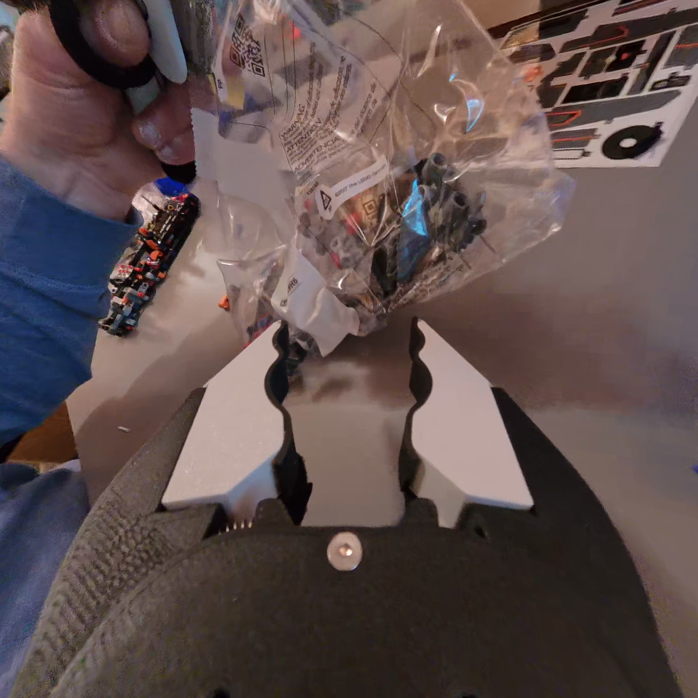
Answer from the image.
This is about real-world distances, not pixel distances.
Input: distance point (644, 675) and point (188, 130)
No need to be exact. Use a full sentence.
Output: The Euclidean distance from point (644, 675) to point (188, 130) measures 11 inches.
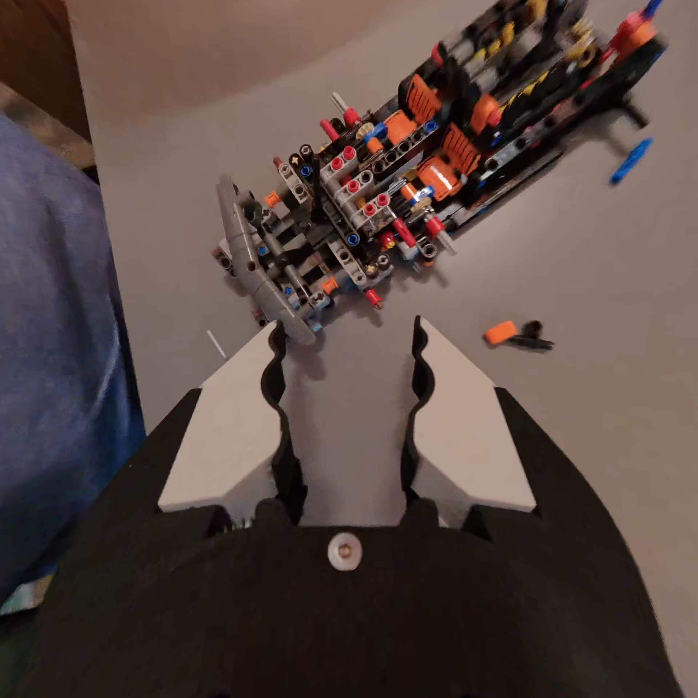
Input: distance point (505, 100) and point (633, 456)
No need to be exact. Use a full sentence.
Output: The Euclidean distance from point (505, 100) to point (633, 456) measures 8 inches.
